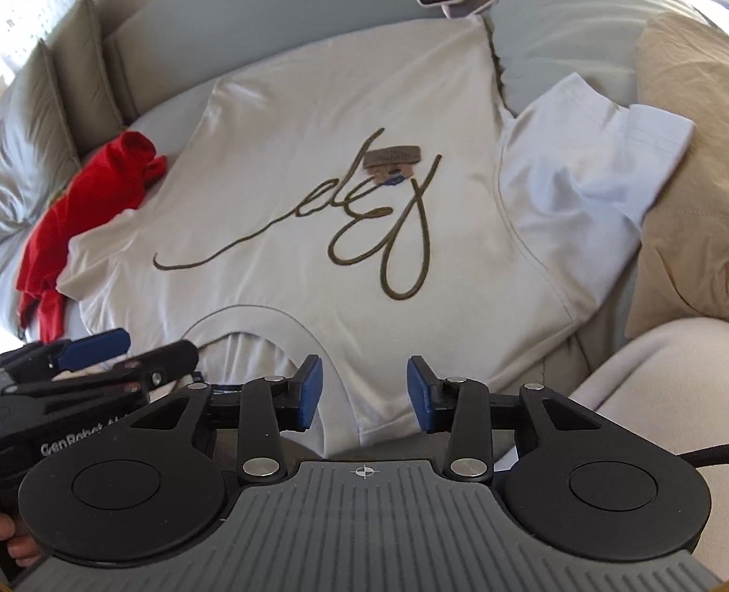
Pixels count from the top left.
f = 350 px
Give the depth of the surface at (325, 243) relative to the camera. Give it in inches. Just the number.

9.4

From where this photo was taken, how far away is the surface at (627, 360)? Give it in inches. Just the number.

5.5

distance camera the surface at (299, 356)
Give it in inches. Just the number.

7.8

Next, the distance between the surface at (627, 360) and the surface at (299, 356). Give it in inches. Just the number.

7.1

From where the camera is, is the surface at (107, 102) the more distant one compared to the surface at (222, 344)?

Yes.

Which has more distance from the camera: the surface at (445, 350) or the surface at (362, 256)?

surface at (362, 256)

Measure the surface at (107, 102) to the surface at (222, 344), straight line. Give it in inches. Just the number.

33.6

